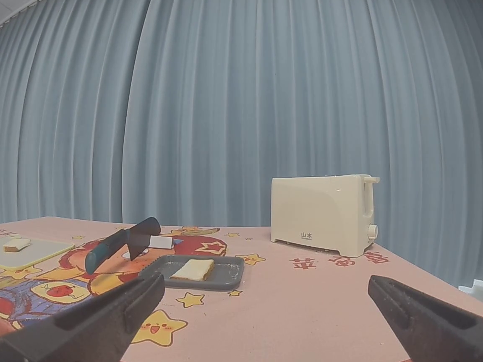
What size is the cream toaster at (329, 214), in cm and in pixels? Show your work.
Real size ≈ 23.2 cm
Endpoints: (271, 213), (373, 216)
Apparent size = √((373 − 271)² + (216 − 213)²) = 102 px
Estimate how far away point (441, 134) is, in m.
1.23
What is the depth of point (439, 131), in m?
1.23
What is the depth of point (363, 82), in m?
1.25
